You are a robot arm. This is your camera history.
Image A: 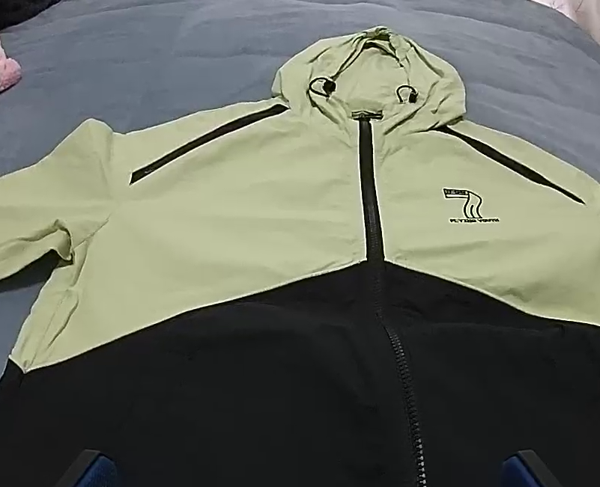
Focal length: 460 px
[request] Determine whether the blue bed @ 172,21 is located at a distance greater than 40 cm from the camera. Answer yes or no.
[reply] yes
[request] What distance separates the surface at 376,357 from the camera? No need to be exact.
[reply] approx. 28 cm
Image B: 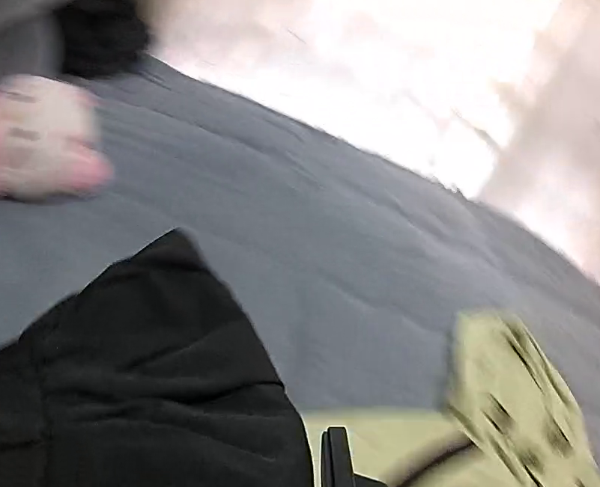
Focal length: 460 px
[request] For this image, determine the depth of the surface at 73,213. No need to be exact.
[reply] approx. 48 cm
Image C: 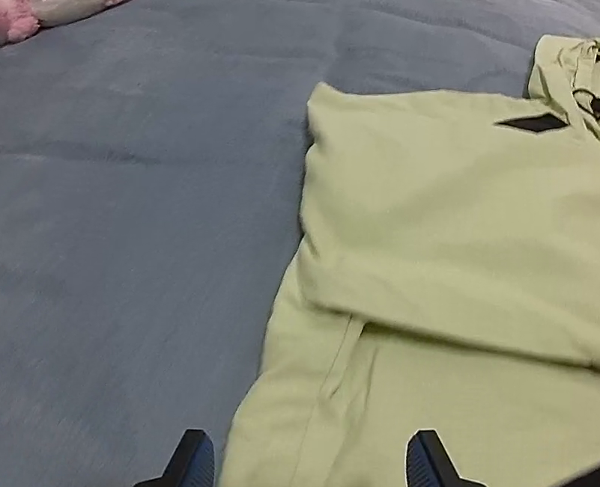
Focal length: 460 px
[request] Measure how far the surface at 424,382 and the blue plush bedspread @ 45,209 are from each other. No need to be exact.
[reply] approx. 25 cm
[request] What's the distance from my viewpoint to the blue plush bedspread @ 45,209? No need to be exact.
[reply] approx. 27 cm
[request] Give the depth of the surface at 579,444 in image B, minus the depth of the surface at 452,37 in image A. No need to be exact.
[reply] -31 cm
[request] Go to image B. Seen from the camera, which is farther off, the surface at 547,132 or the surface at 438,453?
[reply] the surface at 547,132
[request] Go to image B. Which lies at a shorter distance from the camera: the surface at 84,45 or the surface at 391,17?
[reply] the surface at 84,45
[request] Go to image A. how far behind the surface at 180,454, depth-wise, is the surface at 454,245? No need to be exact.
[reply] approx. 15 cm
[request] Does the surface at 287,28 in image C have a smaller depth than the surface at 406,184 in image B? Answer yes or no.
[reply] yes
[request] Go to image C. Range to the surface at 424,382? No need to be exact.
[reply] approx. 19 cm
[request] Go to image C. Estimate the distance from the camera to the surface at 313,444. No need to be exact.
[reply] approx. 17 cm
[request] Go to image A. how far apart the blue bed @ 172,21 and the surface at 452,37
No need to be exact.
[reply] approx. 55 cm
